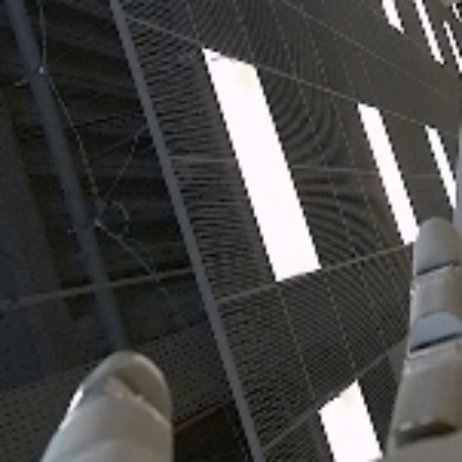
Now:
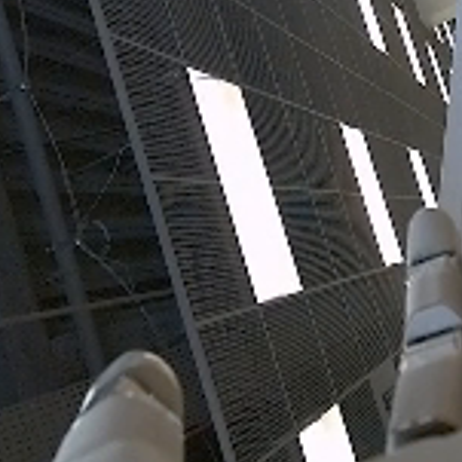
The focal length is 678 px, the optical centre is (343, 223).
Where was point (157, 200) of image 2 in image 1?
[175, 182]
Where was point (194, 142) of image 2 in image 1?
[210, 122]
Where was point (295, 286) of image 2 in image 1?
[313, 264]
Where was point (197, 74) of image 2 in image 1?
[213, 55]
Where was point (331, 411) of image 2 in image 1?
[351, 388]
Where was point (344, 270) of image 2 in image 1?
[362, 249]
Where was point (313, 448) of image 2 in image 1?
[334, 424]
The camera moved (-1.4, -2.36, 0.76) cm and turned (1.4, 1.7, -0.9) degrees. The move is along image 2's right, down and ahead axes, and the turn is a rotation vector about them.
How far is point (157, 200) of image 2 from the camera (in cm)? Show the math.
In image 1: (175, 182)
Lens distortion: small
Corrected for the turn = (175, 182) rotated by (-1.4, -1.7, 0.9) degrees = (154, 196)
Disparity in y = 196 − 200 = -4 px, too small to triangulate
Estimated depth ≈ 306.0 cm
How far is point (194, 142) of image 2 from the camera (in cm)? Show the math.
In image 1: (210, 122)
Lens distortion: small, but non-square pixels can throw off triangulation
Estimated depth ≈ 349.9 cm
